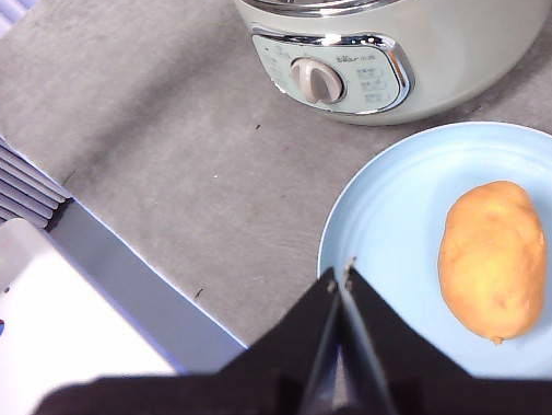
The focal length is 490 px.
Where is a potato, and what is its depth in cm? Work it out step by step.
Pixel: (493, 241)
Endpoints: (492, 183), (492, 339)
Apparent span = 339 - 183 = 156 px
Actual span ≈ 9.0 cm
Depth = focal length · actual span / apparent span = 490 · 9.0 / 156 = 28.3 cm
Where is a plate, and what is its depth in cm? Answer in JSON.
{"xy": [387, 218], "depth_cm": 36.3}
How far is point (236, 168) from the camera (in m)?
0.443
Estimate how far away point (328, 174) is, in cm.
40.7
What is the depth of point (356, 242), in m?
0.360
